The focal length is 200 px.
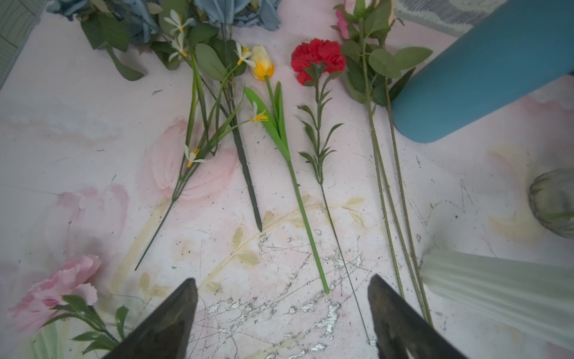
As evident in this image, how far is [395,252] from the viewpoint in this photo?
28.6 cm

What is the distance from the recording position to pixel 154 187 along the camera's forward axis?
10.04 inches

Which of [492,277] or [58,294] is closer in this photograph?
[58,294]

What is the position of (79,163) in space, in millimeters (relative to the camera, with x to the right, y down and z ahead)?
(-251, -13, 248)

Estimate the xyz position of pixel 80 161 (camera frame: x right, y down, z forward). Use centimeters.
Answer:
(-25.1, -1.5, 24.9)

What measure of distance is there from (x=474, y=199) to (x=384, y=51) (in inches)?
10.41

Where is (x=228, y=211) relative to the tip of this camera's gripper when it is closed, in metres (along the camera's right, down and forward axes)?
(-0.072, -0.006, 0.169)

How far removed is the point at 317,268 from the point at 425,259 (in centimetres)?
15.7

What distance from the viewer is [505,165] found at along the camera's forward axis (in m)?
0.344

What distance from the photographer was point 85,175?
24.6 cm

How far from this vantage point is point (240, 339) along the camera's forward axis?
9.37 inches

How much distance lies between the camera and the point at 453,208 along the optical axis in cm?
31.4

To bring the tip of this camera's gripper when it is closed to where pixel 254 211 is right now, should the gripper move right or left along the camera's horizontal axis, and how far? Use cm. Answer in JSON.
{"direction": "left", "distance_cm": 3.7}

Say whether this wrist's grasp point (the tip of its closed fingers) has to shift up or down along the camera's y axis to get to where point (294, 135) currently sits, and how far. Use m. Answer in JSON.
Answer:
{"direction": "up", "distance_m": 0.104}

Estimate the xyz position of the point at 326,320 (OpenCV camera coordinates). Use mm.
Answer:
(56, 174, 256)

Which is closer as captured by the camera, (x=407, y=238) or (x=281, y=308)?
(x=281, y=308)

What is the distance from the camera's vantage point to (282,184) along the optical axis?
281 millimetres

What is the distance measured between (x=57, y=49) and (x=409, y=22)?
1.851 ft

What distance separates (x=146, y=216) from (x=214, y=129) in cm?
13.3

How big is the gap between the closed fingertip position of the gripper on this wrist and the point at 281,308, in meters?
0.188

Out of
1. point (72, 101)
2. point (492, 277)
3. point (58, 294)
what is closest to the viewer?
point (58, 294)

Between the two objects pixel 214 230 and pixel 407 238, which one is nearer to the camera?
pixel 214 230

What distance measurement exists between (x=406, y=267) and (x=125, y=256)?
1.197ft

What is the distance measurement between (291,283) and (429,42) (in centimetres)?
46.2

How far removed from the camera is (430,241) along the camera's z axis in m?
0.297

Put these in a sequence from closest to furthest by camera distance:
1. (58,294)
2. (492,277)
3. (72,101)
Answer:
(58,294) < (492,277) < (72,101)

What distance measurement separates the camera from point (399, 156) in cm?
31.7
